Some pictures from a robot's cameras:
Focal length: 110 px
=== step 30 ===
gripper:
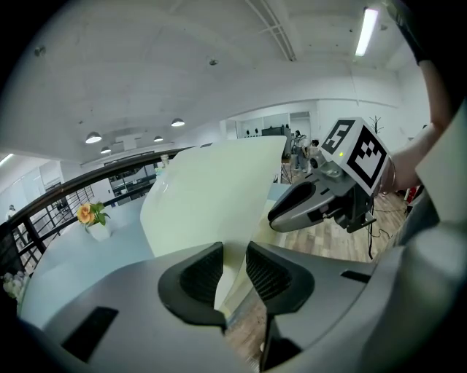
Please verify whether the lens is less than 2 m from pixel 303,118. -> no
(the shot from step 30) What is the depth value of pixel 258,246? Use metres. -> 0.10
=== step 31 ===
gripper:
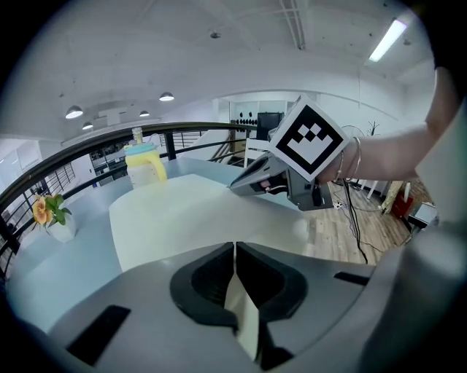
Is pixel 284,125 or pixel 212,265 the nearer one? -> pixel 212,265
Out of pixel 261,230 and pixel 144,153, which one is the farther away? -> pixel 144,153
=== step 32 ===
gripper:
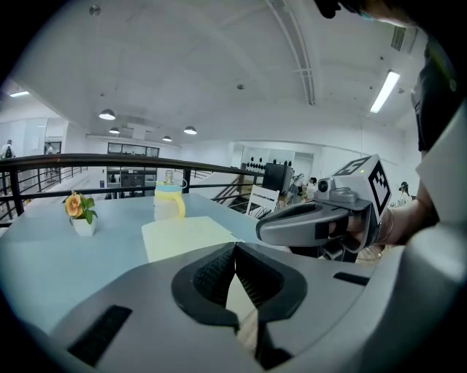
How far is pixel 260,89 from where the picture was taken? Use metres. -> 2.67
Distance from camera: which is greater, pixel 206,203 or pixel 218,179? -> pixel 218,179
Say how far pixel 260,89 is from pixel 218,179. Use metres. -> 3.10
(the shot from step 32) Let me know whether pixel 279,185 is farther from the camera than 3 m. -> no
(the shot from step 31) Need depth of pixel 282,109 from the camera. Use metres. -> 3.87
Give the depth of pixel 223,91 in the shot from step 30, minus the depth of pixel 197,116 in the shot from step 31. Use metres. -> -0.86
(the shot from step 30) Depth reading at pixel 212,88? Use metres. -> 3.15
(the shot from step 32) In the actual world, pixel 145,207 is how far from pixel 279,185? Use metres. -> 1.73
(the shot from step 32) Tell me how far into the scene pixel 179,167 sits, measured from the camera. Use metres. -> 0.89
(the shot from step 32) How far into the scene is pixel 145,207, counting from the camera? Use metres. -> 0.48
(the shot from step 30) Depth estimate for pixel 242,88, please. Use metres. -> 2.85
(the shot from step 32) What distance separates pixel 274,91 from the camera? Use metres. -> 2.62
